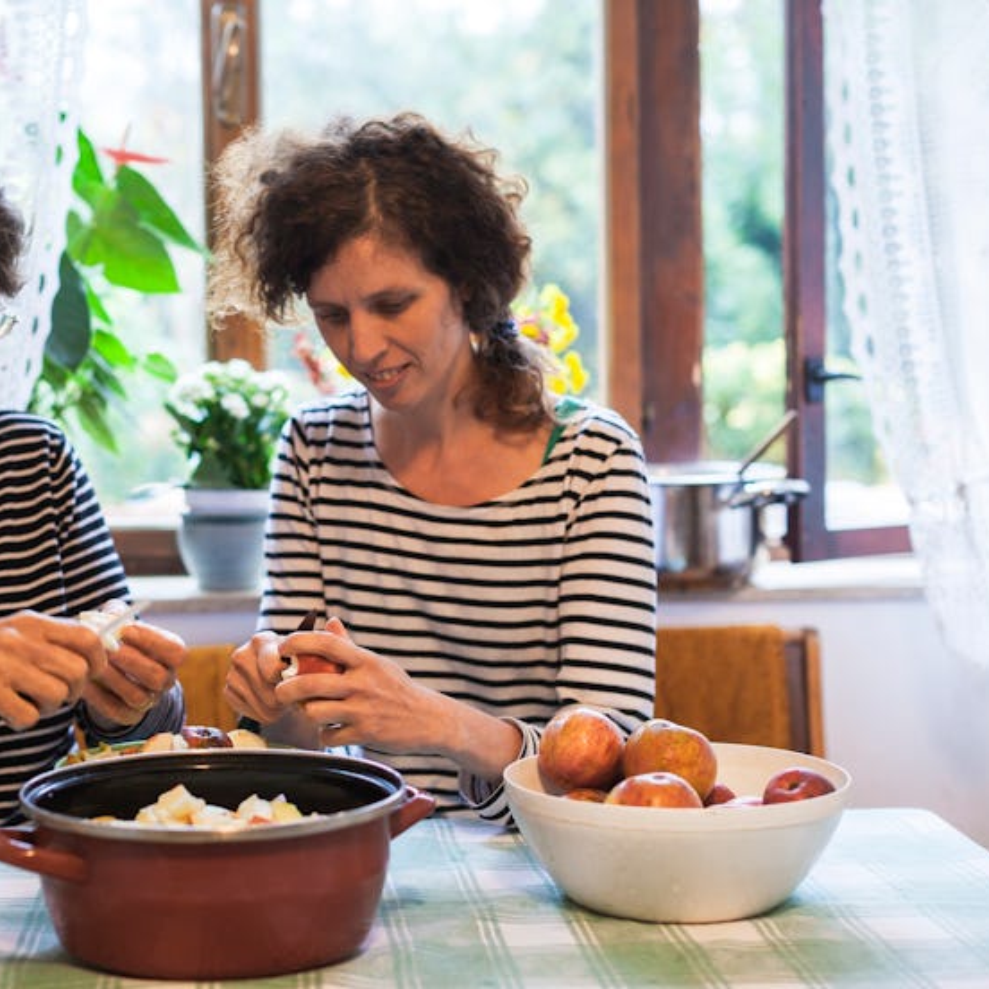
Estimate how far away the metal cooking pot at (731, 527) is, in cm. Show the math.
Edge pixels: (650, 488), (808, 488)
Real span ≈ 23.6 cm
Apparent span = 808 − 650 = 158 px
Focal length ≈ 1640 px
Depth = focal length × real span ÷ apparent span = 1640 × 23.6 ÷ 158 = 245.0 cm
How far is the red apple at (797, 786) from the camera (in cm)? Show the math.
Edge pixels: (761, 796), (834, 787)
Real span ≈ 5.6 cm
Apparent span = √((834 − 761)² + (796 − 787)²) = 74 px
Depth = focal length × real span ÷ apparent span = 1640 × 5.6 ÷ 74 = 124.1 cm
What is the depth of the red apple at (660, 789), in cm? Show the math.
Edge pixels: (604, 801), (702, 801)
Real span ≈ 7.2 cm
Apparent span = 702 − 604 = 98 px
Depth = focal length × real span ÷ apparent span = 1640 × 7.2 ÷ 98 = 120.5 cm
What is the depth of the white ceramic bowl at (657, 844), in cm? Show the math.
Edge pixels: (509, 807), (850, 783)
Real span ≈ 24.8 cm
Apparent span = √((850 − 509)² + (807 − 783)²) = 342 px
Depth = focal length × real span ÷ apparent span = 1640 × 24.8 ÷ 342 = 118.9 cm
